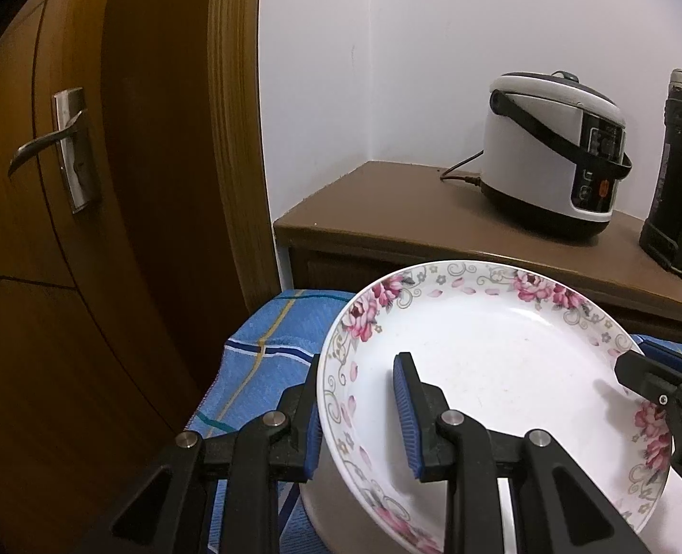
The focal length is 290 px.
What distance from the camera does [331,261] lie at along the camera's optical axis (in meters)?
0.34

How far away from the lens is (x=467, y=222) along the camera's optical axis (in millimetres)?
330

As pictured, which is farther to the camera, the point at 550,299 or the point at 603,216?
the point at 603,216

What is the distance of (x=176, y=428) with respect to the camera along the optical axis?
1.435 feet

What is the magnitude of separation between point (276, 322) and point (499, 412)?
0.21m

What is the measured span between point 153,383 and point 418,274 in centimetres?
46.8

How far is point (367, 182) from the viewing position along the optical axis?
1.573 ft

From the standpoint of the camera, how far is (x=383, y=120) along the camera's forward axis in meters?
0.59

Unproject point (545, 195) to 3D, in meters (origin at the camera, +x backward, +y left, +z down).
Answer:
(-0.267, -0.235, -0.097)

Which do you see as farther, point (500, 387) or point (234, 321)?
point (234, 321)

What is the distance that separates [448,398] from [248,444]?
0.09 m

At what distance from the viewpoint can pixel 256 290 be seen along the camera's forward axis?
312 mm

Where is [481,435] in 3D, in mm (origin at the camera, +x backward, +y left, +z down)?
(-62, -37, 42)

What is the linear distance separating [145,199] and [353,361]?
318 millimetres

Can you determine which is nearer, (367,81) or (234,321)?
(234,321)

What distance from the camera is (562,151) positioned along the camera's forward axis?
225mm

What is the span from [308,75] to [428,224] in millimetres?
251

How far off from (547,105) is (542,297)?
0.774 ft

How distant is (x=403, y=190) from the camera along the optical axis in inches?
17.43

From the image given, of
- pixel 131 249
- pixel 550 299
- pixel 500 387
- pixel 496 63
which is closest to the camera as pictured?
pixel 500 387

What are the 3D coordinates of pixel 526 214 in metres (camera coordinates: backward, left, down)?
(-0.301, -0.227, -0.080)

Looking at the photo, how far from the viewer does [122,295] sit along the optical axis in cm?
33.6

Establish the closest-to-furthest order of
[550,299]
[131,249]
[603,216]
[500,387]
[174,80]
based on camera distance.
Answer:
[500,387] → [550,299] → [174,80] → [603,216] → [131,249]
